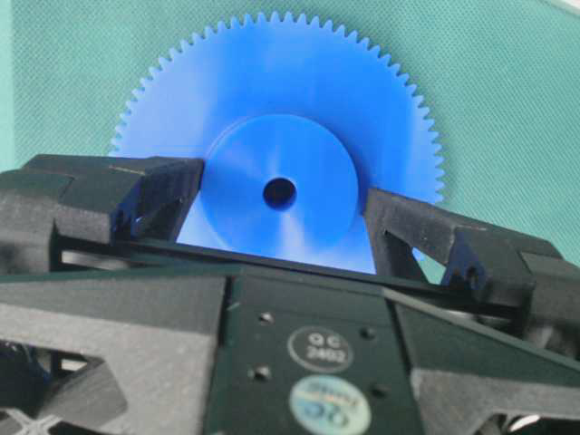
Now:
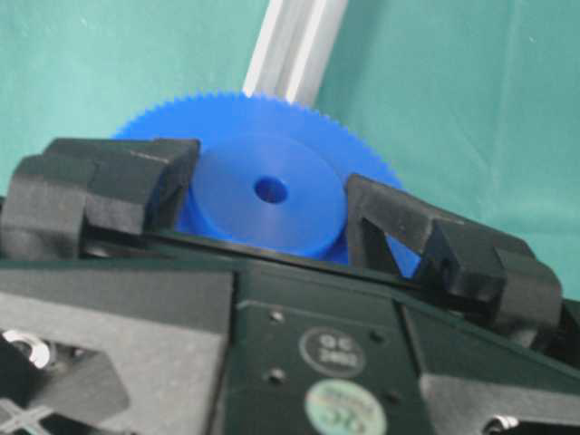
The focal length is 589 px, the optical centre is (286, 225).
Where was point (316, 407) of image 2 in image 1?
moved
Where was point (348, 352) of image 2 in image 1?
moved
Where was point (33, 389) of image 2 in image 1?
moved
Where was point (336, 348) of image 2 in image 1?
moved
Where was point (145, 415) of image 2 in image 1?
moved
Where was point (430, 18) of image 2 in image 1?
out of view
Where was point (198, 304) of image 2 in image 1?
moved
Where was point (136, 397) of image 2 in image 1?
moved
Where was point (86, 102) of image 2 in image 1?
out of view
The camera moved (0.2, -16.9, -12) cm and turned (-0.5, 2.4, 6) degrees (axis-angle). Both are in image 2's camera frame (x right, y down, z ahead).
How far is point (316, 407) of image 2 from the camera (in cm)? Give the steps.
Same point in image 1: it moved, so can't triangulate
Depth ≈ 7.7 cm
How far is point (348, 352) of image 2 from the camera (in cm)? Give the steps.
Same point in image 1: it moved, so can't triangulate
Depth ≈ 8.7 cm
